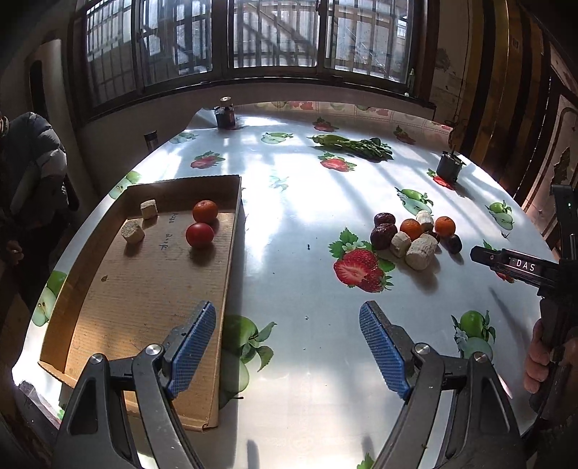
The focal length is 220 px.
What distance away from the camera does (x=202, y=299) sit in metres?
0.20

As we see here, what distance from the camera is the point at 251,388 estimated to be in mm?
148

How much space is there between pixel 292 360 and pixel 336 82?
1.34 m

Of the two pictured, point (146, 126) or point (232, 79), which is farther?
point (146, 126)

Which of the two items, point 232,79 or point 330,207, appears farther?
point 232,79

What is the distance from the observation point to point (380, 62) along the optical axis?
95.9 cm

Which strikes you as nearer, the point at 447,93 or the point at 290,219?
the point at 290,219

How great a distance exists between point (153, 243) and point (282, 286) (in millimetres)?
176

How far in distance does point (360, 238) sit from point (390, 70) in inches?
56.58

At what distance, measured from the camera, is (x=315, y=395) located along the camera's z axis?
145 millimetres

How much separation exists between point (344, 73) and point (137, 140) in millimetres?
1476

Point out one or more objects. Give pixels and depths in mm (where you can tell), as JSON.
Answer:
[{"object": "puffy jacket", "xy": [33, 161]}, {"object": "cardboard tray", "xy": [145, 281], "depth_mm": 208}, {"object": "dark cup", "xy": [448, 168], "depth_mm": 396}, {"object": "barred window", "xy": [252, 36]}, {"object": "dark jar", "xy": [224, 113], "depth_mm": 554}]

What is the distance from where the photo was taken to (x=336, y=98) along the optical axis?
3.508 feet

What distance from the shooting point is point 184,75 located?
41.56 inches

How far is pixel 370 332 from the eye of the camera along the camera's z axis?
92 millimetres

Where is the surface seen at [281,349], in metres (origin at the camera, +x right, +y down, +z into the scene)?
(-0.006, 0.090, 0.173)

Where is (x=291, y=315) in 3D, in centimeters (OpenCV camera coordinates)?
(0.3, 6.6, 19.7)

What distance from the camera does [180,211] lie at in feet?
0.97
